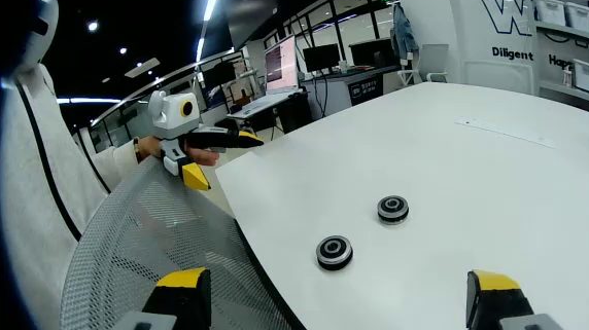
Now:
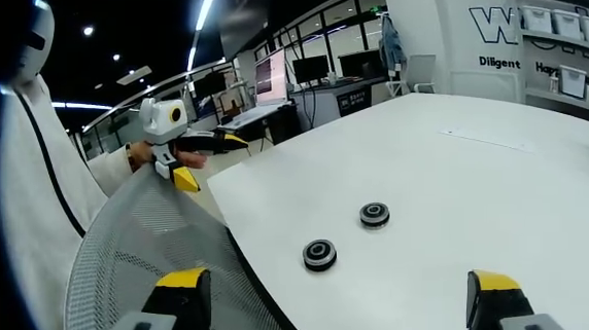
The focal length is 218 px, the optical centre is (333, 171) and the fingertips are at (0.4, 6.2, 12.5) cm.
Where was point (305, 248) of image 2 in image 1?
[319, 245]
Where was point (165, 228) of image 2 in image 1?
[174, 221]
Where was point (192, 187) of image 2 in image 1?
[202, 185]
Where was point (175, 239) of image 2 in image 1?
[182, 232]
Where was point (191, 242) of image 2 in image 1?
[198, 236]
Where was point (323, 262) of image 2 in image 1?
[338, 261]
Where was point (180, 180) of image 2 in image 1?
[190, 177]
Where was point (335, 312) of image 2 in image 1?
[350, 309]
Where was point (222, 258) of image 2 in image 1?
[231, 252]
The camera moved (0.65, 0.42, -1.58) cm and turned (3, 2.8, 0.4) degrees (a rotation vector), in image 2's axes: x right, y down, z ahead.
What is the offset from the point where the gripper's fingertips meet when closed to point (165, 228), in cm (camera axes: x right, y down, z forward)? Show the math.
In image 1: (174, 221)
Lens distortion: too large to triangulate
Depth by eye ~ 21.6 cm
Right of the camera ~ -22.1 cm
Down from the camera ~ 7.6 cm
From the fingertips = (right, down, depth) - fingertips = (-22.1, 7.6, 21.6) - (0.4, 6.2, 12.5) = (-22.5, 1.4, 9.1) cm
Would closing now pinch that exact spot? no
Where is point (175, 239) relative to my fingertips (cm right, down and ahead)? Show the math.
In image 1: (182, 232)
Lens distortion: too large to triangulate
Depth by eye ~ 22.0 cm
Right of the camera ~ -20.7 cm
Down from the camera ~ 8.9 cm
From the fingertips = (right, down, depth) - fingertips = (-20.7, 8.9, 22.0) - (0.4, 6.2, 12.5) = (-21.1, 2.7, 9.5) cm
Would closing now pinch that exact spot? no
